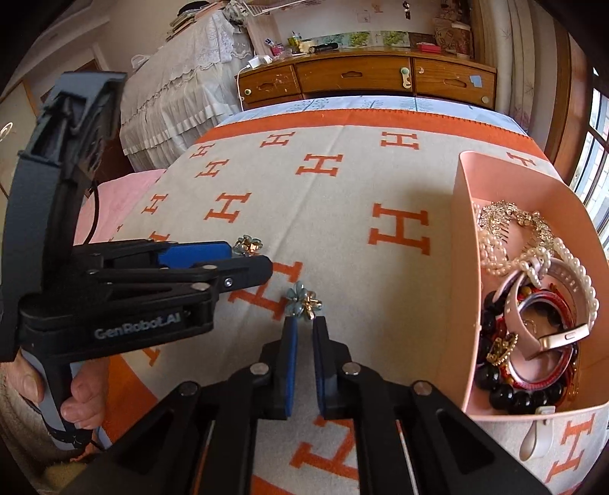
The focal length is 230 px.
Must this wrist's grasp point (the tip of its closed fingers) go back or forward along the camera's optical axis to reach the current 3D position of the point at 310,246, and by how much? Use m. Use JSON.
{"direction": "forward", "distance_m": 0.044}

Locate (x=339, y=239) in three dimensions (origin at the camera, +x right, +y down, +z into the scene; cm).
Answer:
(2.5, -1.7, 17.1)

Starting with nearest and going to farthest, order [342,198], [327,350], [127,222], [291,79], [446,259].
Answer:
[327,350]
[446,259]
[342,198]
[127,222]
[291,79]

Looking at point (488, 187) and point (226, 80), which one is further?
point (226, 80)

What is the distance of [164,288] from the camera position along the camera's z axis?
0.076 metres

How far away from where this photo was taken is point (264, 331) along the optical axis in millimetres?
142

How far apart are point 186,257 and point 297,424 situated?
13.2cm

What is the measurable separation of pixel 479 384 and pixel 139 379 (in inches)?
9.30

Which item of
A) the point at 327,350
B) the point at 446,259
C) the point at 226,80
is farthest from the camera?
the point at 226,80

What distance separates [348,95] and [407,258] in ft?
3.263

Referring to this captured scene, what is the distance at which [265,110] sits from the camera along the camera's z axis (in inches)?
17.57

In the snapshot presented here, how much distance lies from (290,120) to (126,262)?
0.351 m

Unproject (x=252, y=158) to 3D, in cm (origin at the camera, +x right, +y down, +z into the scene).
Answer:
(-7.2, -14.1, 28.9)

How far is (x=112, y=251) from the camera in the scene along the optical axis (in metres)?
0.109

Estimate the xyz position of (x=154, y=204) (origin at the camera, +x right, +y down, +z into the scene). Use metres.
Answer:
(-0.238, -0.091, 0.303)

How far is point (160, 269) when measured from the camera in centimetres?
9.1

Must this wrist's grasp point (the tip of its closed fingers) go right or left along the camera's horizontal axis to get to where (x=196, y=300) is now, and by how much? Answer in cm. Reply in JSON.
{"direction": "left", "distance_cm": 4.1}

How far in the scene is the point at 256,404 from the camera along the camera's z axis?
0.215 ft

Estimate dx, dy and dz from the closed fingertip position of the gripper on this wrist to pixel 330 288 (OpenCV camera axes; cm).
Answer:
(1.5, -1.9, 2.0)

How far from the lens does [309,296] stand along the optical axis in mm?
143

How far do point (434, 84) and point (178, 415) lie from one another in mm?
1035

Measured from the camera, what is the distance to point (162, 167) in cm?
148.3

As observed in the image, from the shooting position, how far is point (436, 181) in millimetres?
184

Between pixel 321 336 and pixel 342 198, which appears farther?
pixel 342 198

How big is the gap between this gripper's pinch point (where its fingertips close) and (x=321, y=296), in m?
0.025

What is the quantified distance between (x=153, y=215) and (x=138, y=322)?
287mm

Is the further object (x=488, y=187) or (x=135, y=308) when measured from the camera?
(x=488, y=187)
